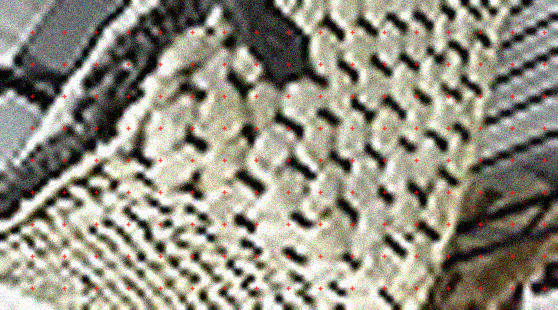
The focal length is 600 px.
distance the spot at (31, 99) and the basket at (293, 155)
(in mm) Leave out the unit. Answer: 715
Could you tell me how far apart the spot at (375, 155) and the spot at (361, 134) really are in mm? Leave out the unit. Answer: 12
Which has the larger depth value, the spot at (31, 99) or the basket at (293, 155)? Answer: spot at (31, 99)
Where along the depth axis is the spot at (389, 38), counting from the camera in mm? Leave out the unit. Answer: 298
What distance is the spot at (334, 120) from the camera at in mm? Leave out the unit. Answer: 269
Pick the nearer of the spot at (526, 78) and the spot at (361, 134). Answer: spot at (361, 134)
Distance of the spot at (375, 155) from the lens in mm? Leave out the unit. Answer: 277
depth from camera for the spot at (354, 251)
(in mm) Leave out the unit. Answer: 261
